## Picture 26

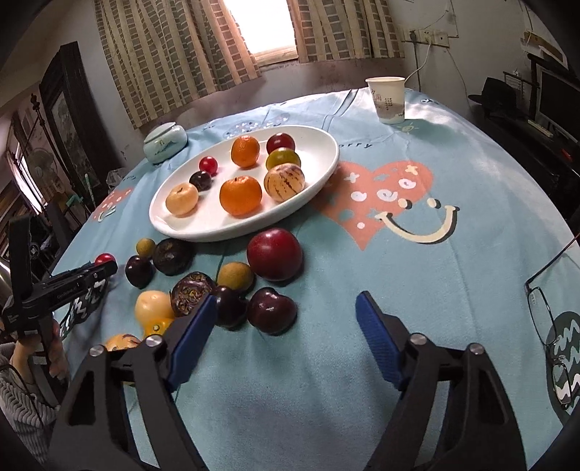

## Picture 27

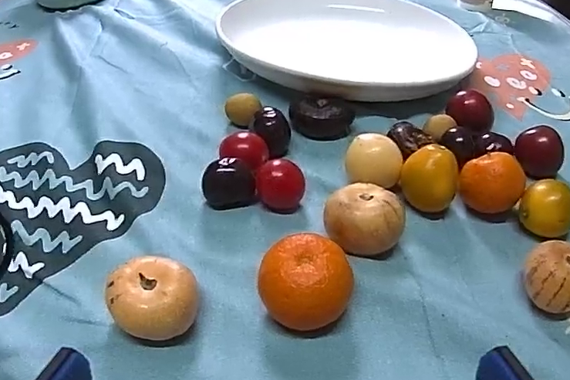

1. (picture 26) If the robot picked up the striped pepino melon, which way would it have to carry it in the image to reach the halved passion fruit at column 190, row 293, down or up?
Down
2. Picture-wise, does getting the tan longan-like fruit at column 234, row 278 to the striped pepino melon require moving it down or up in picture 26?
Up
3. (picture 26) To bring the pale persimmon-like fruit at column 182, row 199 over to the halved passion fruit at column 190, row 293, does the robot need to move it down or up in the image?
Down
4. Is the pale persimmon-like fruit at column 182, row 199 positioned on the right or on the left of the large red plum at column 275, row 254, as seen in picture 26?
Left
